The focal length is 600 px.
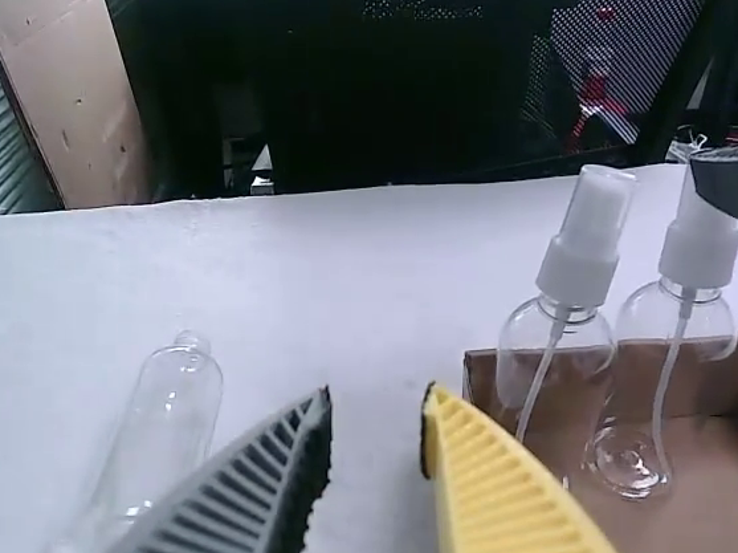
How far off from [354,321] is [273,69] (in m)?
0.324

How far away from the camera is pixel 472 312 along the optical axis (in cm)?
36.3

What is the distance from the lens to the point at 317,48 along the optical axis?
557 mm

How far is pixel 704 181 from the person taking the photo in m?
0.179

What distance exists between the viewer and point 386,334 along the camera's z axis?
35.0cm

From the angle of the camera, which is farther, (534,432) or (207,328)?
(207,328)

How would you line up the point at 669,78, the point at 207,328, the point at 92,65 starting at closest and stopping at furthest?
the point at 207,328, the point at 669,78, the point at 92,65

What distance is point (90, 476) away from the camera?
280 mm

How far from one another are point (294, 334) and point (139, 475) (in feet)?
0.374

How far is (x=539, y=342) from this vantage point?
209 millimetres

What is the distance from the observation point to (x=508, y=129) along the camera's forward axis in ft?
1.988

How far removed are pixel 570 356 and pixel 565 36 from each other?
43.1 cm

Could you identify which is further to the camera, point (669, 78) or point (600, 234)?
point (669, 78)

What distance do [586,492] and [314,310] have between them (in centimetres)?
18.4

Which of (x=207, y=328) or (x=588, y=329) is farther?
(x=207, y=328)

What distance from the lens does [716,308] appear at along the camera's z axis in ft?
0.697

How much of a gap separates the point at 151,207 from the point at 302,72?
20.3cm

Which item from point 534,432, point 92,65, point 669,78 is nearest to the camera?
point 534,432

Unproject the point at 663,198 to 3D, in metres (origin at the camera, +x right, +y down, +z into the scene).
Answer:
(0.227, -0.060, 0.461)

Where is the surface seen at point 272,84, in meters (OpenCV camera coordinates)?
(-0.095, -0.188, 0.591)

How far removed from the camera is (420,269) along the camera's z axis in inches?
15.74

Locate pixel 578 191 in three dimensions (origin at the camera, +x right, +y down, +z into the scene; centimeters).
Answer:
(6.5, -2.6, 18.7)

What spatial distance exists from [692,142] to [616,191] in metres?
2.179
